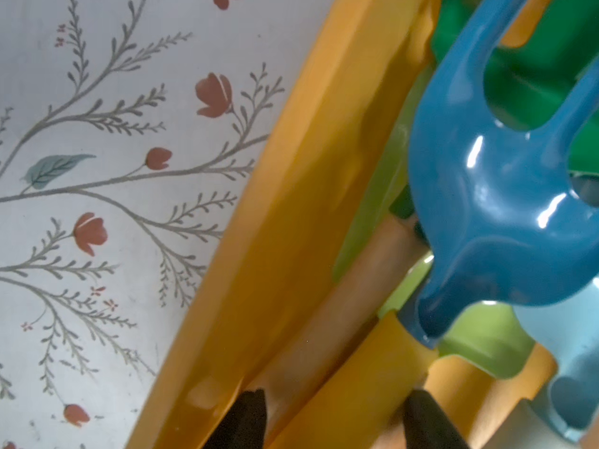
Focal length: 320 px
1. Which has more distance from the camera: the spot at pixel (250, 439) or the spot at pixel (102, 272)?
spot at pixel (102, 272)
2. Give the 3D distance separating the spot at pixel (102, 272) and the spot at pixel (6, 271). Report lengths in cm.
4.4
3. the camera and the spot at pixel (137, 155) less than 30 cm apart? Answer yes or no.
Yes
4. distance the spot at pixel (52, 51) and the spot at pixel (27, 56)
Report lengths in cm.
1.2
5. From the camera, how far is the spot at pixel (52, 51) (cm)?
13.9
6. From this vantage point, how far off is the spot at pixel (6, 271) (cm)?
14.9
